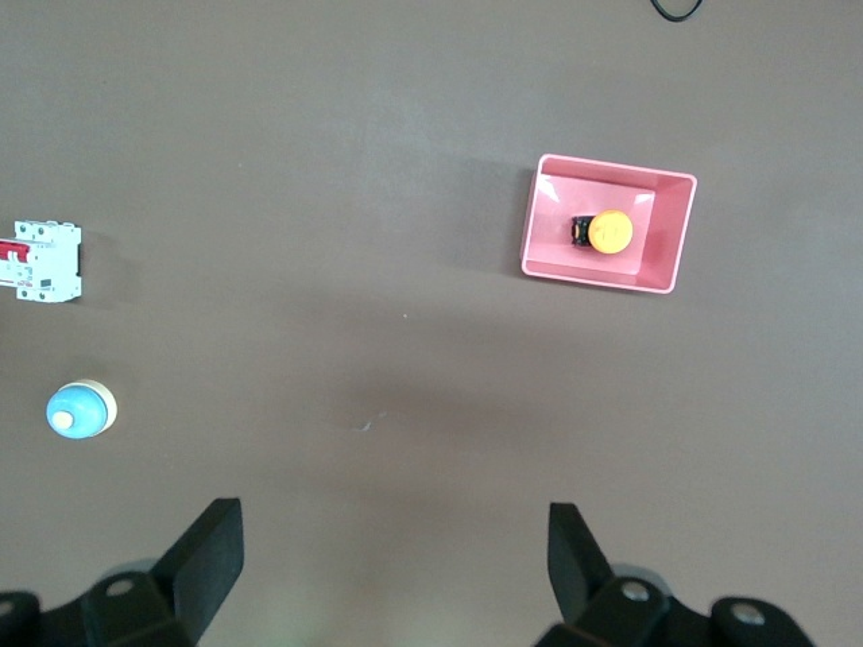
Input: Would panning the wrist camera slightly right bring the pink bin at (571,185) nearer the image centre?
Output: yes
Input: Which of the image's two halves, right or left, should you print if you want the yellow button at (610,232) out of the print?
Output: left
